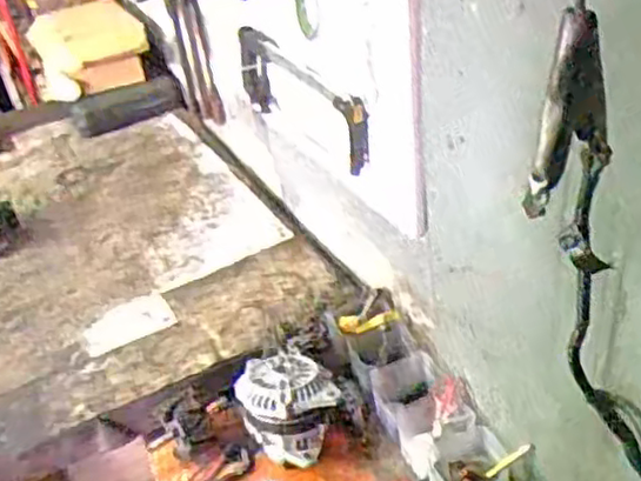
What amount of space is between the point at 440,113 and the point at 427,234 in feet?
0.761

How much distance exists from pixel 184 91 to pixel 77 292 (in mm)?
719

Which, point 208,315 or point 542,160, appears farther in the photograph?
point 208,315

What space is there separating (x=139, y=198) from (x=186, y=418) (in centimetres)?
65.7

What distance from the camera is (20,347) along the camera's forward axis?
1.430 metres

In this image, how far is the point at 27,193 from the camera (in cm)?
185.7

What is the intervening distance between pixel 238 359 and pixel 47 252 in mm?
531

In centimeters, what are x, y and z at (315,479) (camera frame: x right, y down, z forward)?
(-0.7, 37.1, 124.1)

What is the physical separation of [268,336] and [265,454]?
19.0cm

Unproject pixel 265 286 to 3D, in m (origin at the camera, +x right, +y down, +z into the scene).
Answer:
(-0.104, 0.087, 1.514)

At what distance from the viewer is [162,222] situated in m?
1.670

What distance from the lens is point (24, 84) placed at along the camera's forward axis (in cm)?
247.0

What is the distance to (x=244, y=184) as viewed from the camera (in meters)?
1.840

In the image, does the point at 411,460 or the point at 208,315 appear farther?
the point at 208,315

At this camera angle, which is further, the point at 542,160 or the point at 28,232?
the point at 28,232

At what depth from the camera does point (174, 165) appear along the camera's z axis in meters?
1.929

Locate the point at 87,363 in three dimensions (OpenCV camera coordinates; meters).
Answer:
(-0.401, 0.213, 1.384)

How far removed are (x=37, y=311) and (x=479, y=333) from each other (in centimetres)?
82.6

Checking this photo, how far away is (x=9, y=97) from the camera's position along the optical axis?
8.468 feet

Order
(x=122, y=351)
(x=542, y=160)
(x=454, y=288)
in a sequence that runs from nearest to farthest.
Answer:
(x=542, y=160) < (x=454, y=288) < (x=122, y=351)

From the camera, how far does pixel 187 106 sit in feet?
6.836

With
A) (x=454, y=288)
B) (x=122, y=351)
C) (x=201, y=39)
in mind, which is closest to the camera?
(x=454, y=288)

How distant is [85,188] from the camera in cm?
181.1
